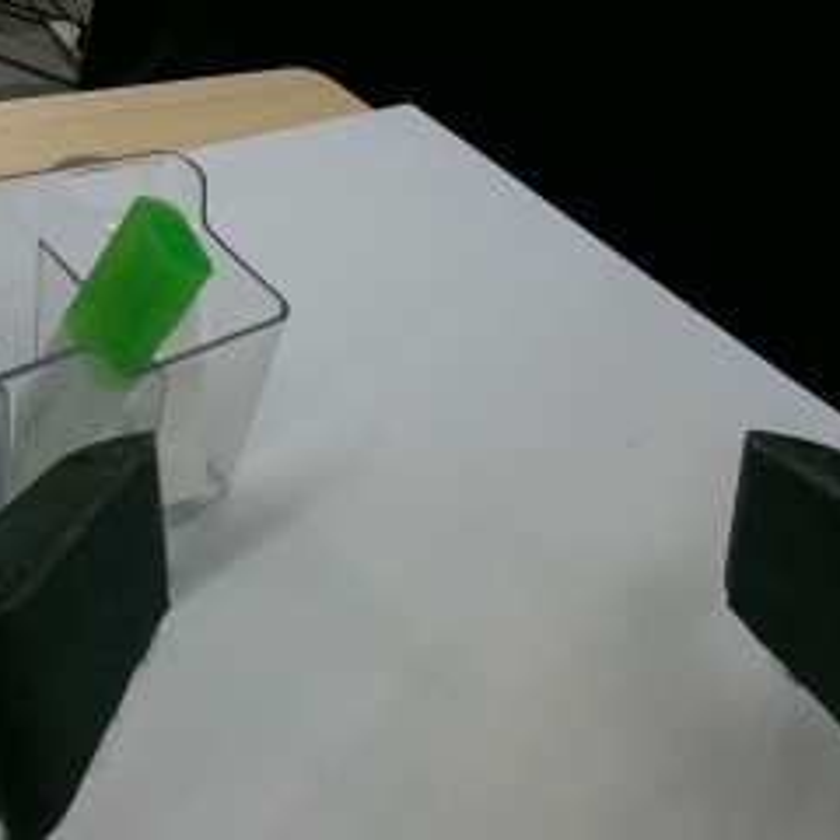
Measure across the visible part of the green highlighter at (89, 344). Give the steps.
Actual size ≈ 2.3 cm
Endpoints: (60, 328), (142, 374)
Apparent size = sqrt((142 - 60)^2 + (374 - 328)^2) = 94 px
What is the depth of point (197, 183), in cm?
22.0
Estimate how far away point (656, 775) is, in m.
0.254
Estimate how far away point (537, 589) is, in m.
0.290
